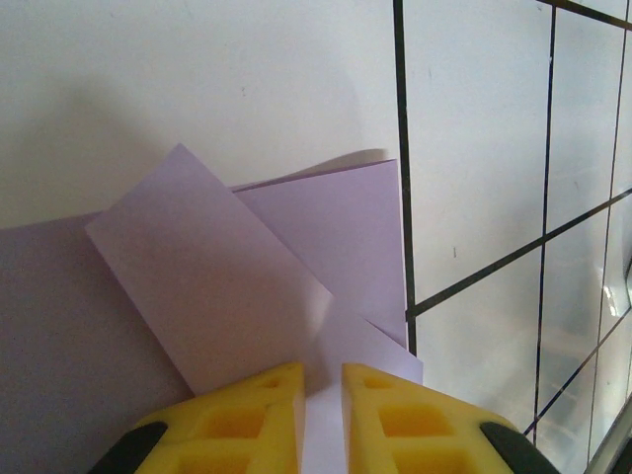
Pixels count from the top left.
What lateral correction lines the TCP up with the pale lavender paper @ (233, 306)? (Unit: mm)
Left 18mm.
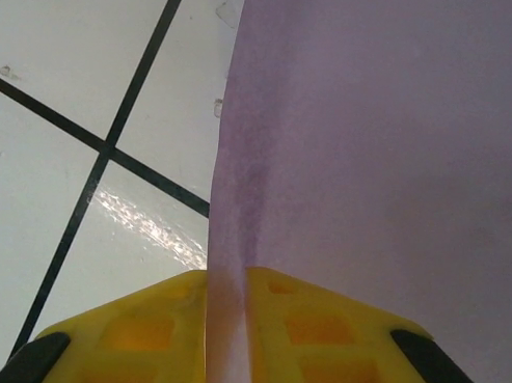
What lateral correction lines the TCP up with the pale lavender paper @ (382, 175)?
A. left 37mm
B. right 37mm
B
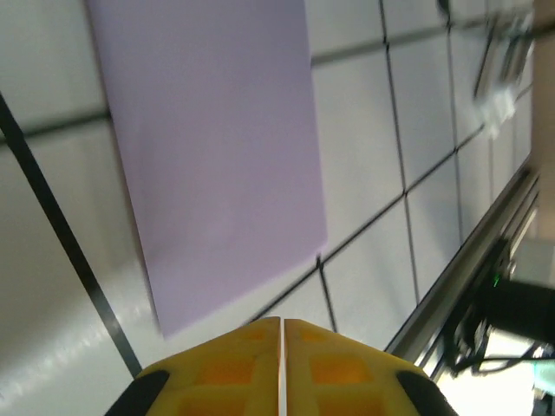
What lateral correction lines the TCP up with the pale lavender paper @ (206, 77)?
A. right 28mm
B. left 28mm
B
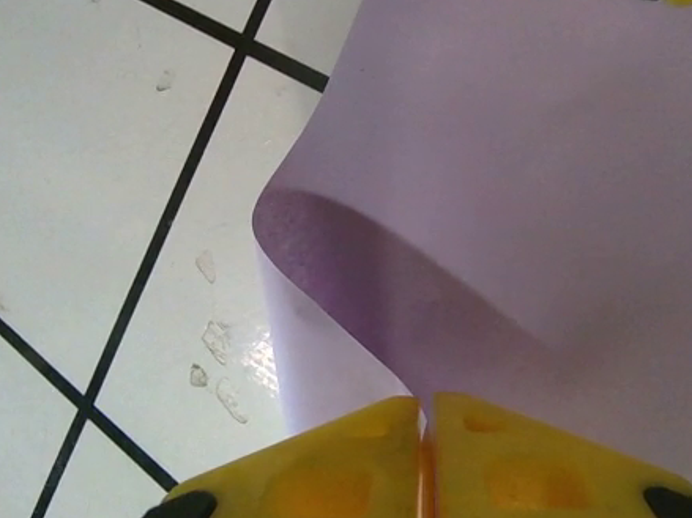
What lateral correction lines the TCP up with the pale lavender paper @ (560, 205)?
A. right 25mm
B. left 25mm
A
